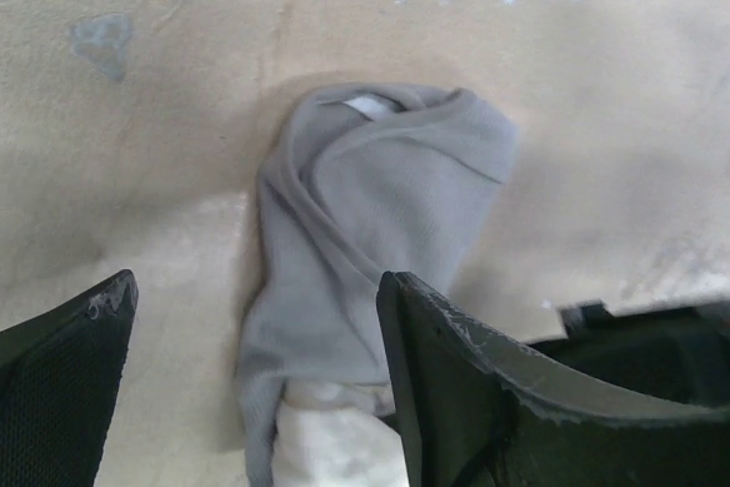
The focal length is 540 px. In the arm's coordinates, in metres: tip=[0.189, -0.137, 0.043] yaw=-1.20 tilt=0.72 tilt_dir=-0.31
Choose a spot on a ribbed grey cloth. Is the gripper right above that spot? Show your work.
Ribbed grey cloth: at (388, 167)
Spot straight below the gripper: (222, 241)
Gap right in the picture: about 0.058 m
Gap up in the picture: about 0.020 m
Picture right, in the arm's axes = (cos(yaw), sin(yaw)) = (cos(-1.20), sin(-1.20)) = (0.362, -0.932)
Picture up, in the arm's axes = (-sin(yaw), cos(yaw)) = (0.932, 0.362)
Move = gap right * picture right + gap up * picture up = 0.058 * (0.362, -0.932) + 0.020 * (0.932, 0.362) = (0.040, -0.047) m
Goal = tip + move = (0.189, -0.137) + (0.040, -0.047) = (0.229, -0.184) m
Distance to move = sqrt(0.040^2 + (-0.047)^2) = 0.062 m
Lined up (within 0.02 m)? 0.062 >= 0.02, so no
